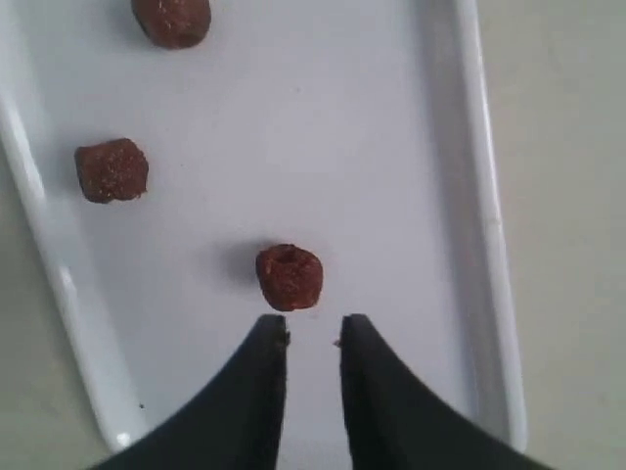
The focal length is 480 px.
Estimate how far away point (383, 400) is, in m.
0.079
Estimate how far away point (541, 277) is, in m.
0.180
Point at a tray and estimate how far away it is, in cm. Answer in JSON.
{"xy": [391, 147], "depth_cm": 17.8}
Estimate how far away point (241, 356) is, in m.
0.094
